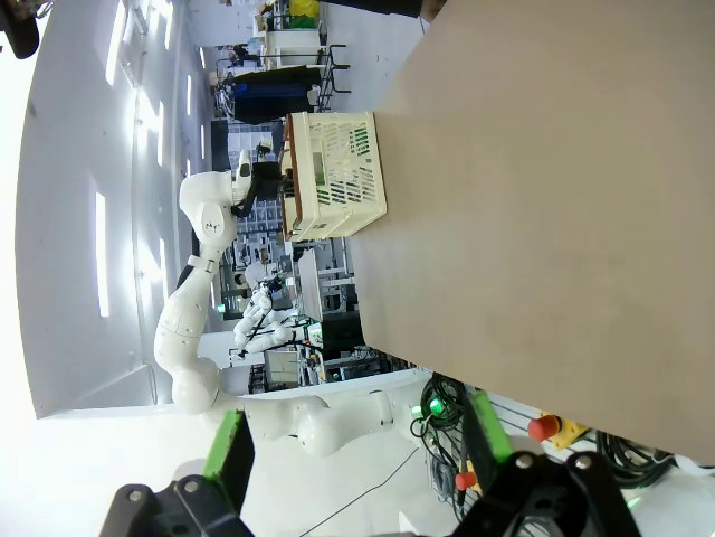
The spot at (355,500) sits 1.74 metres from the camera.
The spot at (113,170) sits 3.13 metres from the camera.
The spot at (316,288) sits 3.10 metres from the camera.
